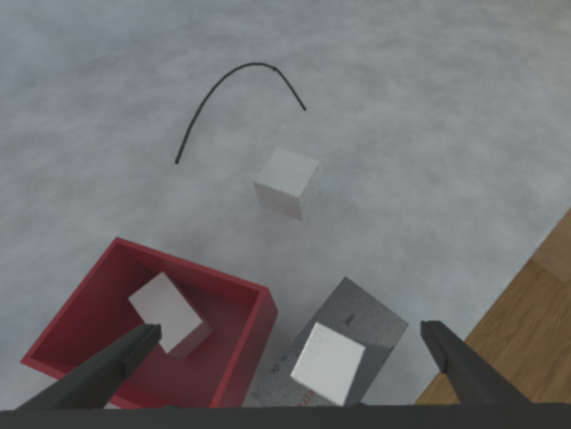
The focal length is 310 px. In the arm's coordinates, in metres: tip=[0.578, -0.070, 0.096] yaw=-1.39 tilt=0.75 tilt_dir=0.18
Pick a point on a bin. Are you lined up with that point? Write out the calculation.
Bin: pixel (161, 372)
Spot straight below the gripper: (304, 365)
Error right in the picture: about -0.137 m
Error up in the picture: about 0.008 m (as if seen from straight overhead; perspective puts the point's pixel below the landing spot)
Picture right, in the arm's axes = (cos(yaw), sin(yaw)) = (cos(-1.39), sin(-1.39)) = (0.180, -0.984)
Picture up, in the arm's axes = (-sin(yaw), cos(yaw)) = (0.984, 0.180)
Move = error right * picture right + error up * picture up = -0.137 * (0.180, -0.984) + 0.008 * (0.984, 0.180) = (-0.017, 0.136) m
Goal = tip + move = (0.578, -0.070) + (-0.017, 0.136) = (0.561, 0.066) m
Length of the move = sqrt((-0.017)^2 + 0.136^2) = 0.137 m
Lined up (within 0.02 m)? 0.137 >= 0.02, so no
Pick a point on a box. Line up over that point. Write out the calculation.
Box: pixel (353, 323)
Spot straight below the gripper: (304, 365)
Error right in the picture: about 0.037 m
Error up in the picture: about 0.034 m
Picture right, in the arm's axes = (cos(yaw), sin(yaw)) = (cos(-1.39), sin(-1.39)) = (0.180, -0.984)
Picture up, in the arm's axes = (-sin(yaw), cos(yaw)) = (0.984, 0.180)
Move = error right * picture right + error up * picture up = 0.037 * (0.180, -0.984) + 0.034 * (0.984, 0.180) = (0.040, -0.030) m
Goal = tip + move = (0.578, -0.070) + (0.040, -0.030) = (0.618, -0.100) m
Length of the move = sqrt(0.040^2 + (-0.030)^2) = 0.050 m
Already lined up (within 0.02 m)? 0.050 >= 0.02, so no
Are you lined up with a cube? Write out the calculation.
Cube: pixel (328, 364)
Spot straight below the gripper: (304, 365)
Error right in the picture: about 0.015 m
Error up in the picture: about 0.001 m
Picture right, in the arm's axes = (cos(yaw), sin(yaw)) = (cos(-1.39), sin(-1.39)) = (0.180, -0.984)
Picture up, in the arm's axes = (-sin(yaw), cos(yaw)) = (0.984, 0.180)
Move = error right * picture right + error up * picture up = 0.015 * (0.180, -0.984) + 0.001 * (0.984, 0.180) = (0.004, -0.015) m
Goal = tip + move = (0.578, -0.070) + (0.004, -0.015) = (0.582, -0.085) m
Length of the move = sqrt(0.004^2 + (-0.015)^2) = 0.016 m
Lined up (within 0.02 m)? 0.016 < 0.02, so yes
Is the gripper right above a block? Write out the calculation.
Block: pixel (172, 316)
Spot straight below the gripper: (304, 365)
Error right in the picture: about -0.123 m
Error up in the picture: about 0.049 m
Picture right, in the arm's axes = (cos(yaw), sin(yaw)) = (cos(-1.39), sin(-1.39)) = (0.180, -0.984)
Picture up, in the arm's axes = (-sin(yaw), cos(yaw)) = (0.984, 0.180)
Move = error right * picture right + error up * picture up = -0.123 * (0.180, -0.984) + 0.049 * (0.984, 0.180) = (0.026, 0.130) m
Goal = tip + move = (0.578, -0.070) + (0.026, 0.130) = (0.604, 0.060) m
Length of the move = sqrt(0.026^2 + 0.130^2) = 0.133 m
Lined up (within 0.02 m)? 0.133 >= 0.02, so no
